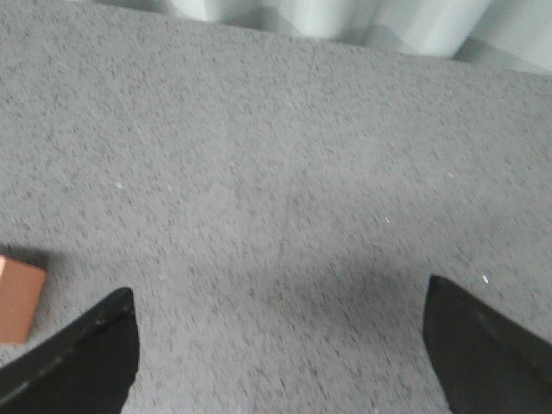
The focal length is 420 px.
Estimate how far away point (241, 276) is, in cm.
36.0
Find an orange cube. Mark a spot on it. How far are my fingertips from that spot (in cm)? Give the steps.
Where the fingertips would meet: pixel (284, 313), depth ≈ 11.7 cm
Orange cube: pixel (21, 279), depth ≈ 31.8 cm
Forward = object depth - fingertip depth = 31.8 - 11.7 = 20.1 cm
Right of the fingertips ≈ -18.9 cm
Down from the fingertips ≈ 3.0 cm
Total distance = √(forward² + right² + down²) = √(20.1² + (-18.9)² + 3.0²) = 27.8 cm
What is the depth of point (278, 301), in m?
0.354
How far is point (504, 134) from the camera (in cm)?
42.2
